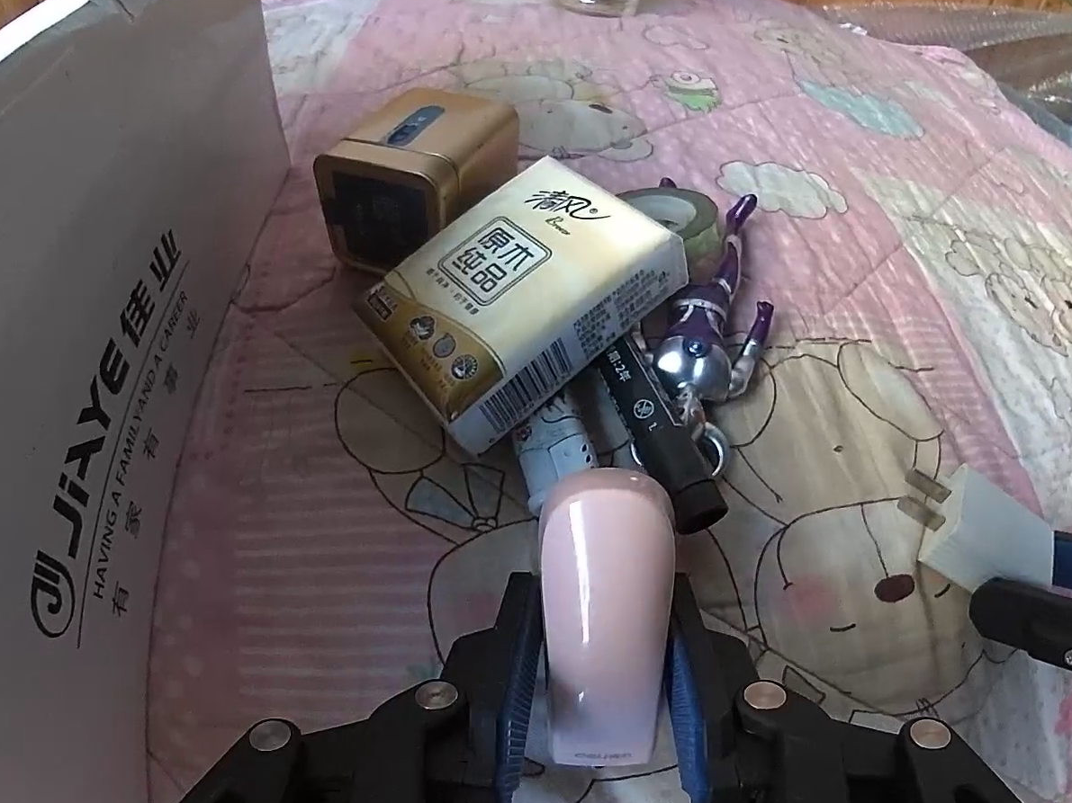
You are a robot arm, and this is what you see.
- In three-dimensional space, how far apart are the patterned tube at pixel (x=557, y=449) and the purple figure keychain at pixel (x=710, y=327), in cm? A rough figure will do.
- approx. 6 centimetres
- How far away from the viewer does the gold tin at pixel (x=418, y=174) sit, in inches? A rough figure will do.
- approx. 5 inches
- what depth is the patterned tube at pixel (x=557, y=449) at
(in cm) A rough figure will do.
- approx. 14 centimetres
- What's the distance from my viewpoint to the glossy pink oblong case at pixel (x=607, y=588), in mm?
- approx. 91 millimetres
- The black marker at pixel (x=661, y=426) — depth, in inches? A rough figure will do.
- approx. 5 inches
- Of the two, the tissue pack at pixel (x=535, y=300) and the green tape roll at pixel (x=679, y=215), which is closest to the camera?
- the tissue pack
